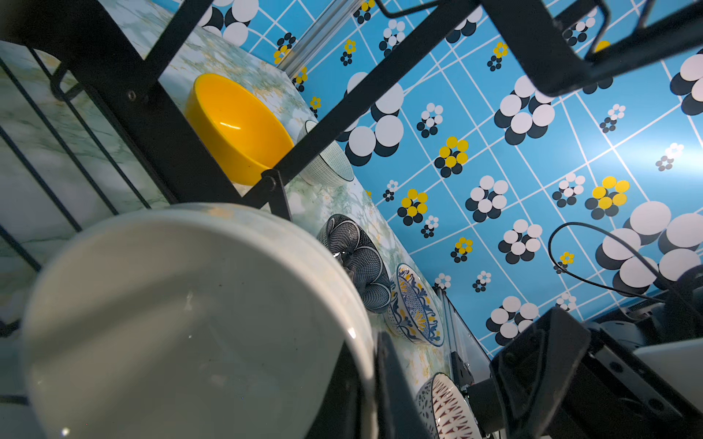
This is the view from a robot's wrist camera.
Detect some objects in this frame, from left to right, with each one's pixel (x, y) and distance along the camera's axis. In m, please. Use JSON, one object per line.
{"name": "black metal dish rack", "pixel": [77, 44], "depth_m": 0.160}
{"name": "yellow bowl", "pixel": [246, 139], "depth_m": 0.294}
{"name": "black patterned bowl", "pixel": [346, 240], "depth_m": 0.321}
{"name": "blue yellow patterned bowl", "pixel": [423, 326], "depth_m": 0.396}

